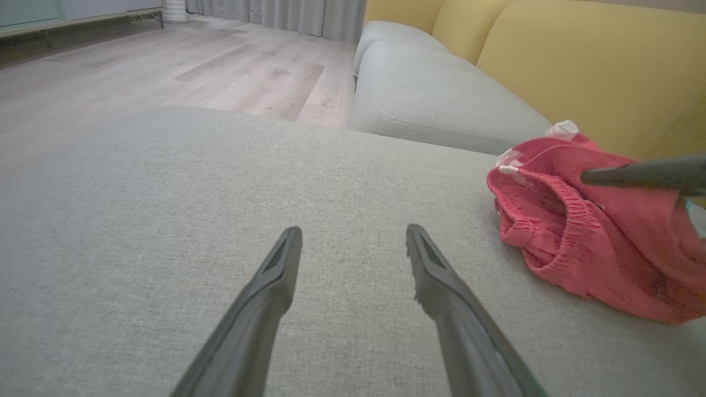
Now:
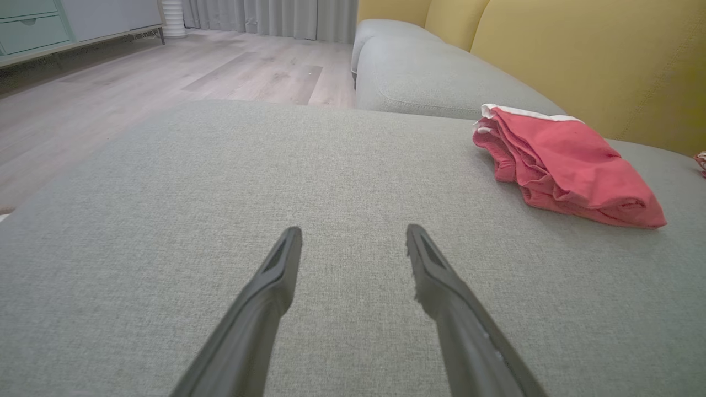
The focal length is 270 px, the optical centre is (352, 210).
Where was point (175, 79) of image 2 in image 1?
[168, 67]
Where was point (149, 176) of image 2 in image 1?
[69, 218]
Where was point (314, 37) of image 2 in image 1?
[319, 34]
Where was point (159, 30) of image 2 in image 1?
[158, 13]
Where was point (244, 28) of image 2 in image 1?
[248, 18]
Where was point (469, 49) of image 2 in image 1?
[475, 63]
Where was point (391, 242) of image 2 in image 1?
[355, 345]
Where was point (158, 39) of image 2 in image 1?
[157, 22]
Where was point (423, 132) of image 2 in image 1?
[415, 170]
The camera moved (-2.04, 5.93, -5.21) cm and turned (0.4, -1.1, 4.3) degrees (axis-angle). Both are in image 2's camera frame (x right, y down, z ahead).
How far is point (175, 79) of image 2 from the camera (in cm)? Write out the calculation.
Match in image 1: (168, 67)
Lens distortion: small
With the camera's turn undone = (168, 67) rotated by (-0.4, 1.1, -4.3) degrees = (166, 85)
Parallax in x = 166 − 175 = -9 px, too small to triangulate
Estimated depth ≈ 168.8 cm
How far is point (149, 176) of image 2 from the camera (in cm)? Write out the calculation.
Match in image 1: (69, 218)
Lens distortion: too large to triangulate
Estimated depth ≈ 26.4 cm
